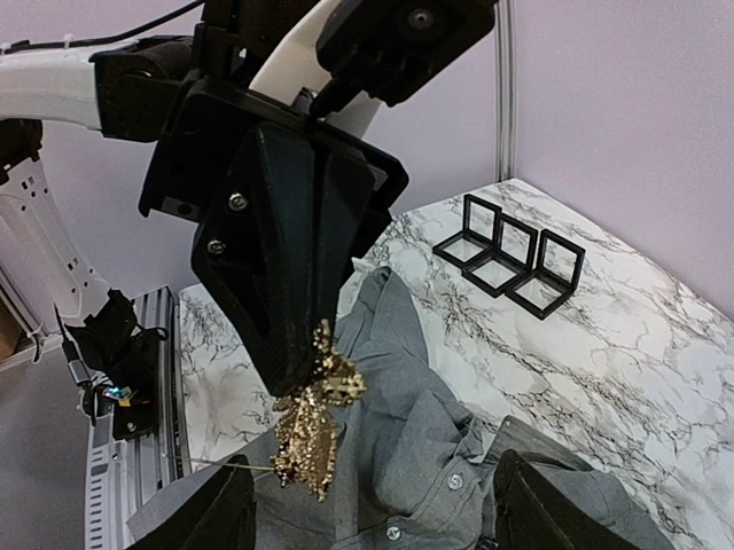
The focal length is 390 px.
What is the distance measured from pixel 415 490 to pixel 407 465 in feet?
0.07

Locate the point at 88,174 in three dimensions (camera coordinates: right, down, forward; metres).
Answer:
(-0.446, -0.157, 0.501)

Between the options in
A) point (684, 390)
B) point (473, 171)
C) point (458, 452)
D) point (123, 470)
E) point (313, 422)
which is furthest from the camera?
point (473, 171)

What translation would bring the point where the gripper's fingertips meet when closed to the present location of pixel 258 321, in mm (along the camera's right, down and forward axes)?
(-34, -38, 21)

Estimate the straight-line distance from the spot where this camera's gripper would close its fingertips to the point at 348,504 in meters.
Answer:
0.21

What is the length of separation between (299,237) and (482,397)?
13.75 inches

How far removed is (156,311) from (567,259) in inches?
26.64

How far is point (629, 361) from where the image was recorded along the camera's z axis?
1.268 ft

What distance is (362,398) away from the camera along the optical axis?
356 millimetres

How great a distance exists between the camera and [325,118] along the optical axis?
14.8cm

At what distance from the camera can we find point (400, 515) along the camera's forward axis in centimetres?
27.0

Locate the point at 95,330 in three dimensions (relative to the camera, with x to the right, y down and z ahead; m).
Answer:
(-0.316, 0.066, 0.375)

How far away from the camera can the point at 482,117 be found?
729 mm

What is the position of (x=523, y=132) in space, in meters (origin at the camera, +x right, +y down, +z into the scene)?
(0.314, -0.286, 0.717)

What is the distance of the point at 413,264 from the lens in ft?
1.94

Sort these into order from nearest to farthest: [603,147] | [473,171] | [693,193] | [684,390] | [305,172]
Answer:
[305,172] < [684,390] < [693,193] < [603,147] < [473,171]

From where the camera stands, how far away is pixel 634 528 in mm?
239

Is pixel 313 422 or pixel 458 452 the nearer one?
pixel 313 422

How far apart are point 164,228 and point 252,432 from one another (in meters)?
0.40

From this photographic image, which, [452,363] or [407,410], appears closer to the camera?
[407,410]

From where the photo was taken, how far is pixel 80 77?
178 millimetres

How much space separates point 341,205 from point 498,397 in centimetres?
34.2

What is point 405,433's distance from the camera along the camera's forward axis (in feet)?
1.01

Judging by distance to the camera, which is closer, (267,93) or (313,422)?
(313,422)

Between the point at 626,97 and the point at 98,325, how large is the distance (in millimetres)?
781

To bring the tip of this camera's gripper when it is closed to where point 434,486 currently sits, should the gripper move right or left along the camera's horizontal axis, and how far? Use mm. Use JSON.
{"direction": "right", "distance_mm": 48}

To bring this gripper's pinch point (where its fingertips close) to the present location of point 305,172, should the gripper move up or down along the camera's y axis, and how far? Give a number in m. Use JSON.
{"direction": "up", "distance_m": 0.084}
